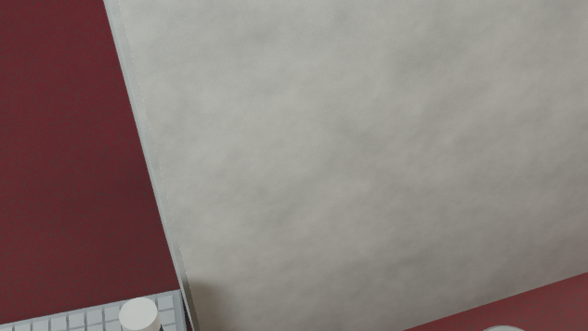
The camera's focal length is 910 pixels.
more distant: the spot at pixel (99,7) or the spot at pixel (281,93) = spot at pixel (99,7)
true distance the spot at pixel (219,311) to the spot at pixel (414,97) (millimeters) = 273
the spot at pixel (441,279) camera depth (millimeters) = 906
the spot at pixel (281,93) to the spot at pixel (441,279) dist (millimeters) = 333
the spot at pixel (219,311) distance from lens (millimeters) = 828
the spot at pixel (421,239) compared to the spot at pixel (414,97), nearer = spot at pixel (414,97)
